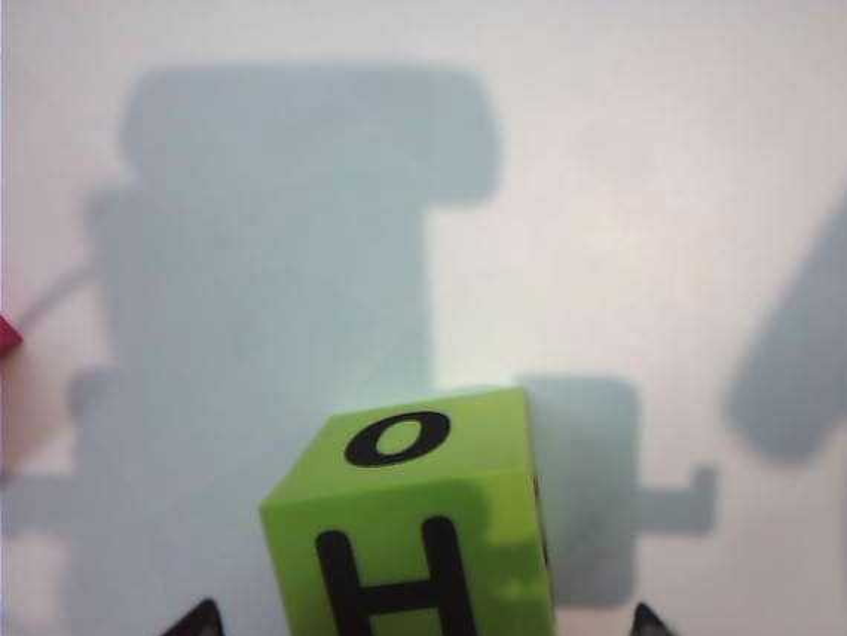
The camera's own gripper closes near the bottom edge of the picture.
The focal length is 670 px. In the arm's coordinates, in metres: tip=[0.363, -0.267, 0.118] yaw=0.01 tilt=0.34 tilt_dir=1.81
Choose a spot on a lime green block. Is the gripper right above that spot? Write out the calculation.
Lime green block: at (404, 528)
Going straight down, the gripper lands at: (447, 547)
Error right in the picture ≈ -0.007 m
Error up in the picture ≈ 0.003 m
Picture right, in the arm's axes = (cos(yaw), sin(yaw)) = (cos(0.01), sin(0.01)) = (1.000, 0.010)
Picture up, in the arm's axes = (-sin(yaw), cos(yaw)) = (-0.010, 1.000)
Move = error right · picture right + error up · picture up = -0.007 · (1.000, 0.010) + 0.003 · (-0.010, 1.000) = (-0.007, 0.003) m
New position = tip + move = (0.363, -0.267) + (-0.007, 0.003) = (0.356, -0.264) m
Distance to move = √((-0.007)² + 0.003²) = 0.008 m
Lined up (within 0.02 m)? 0.008 < 0.02, so yes
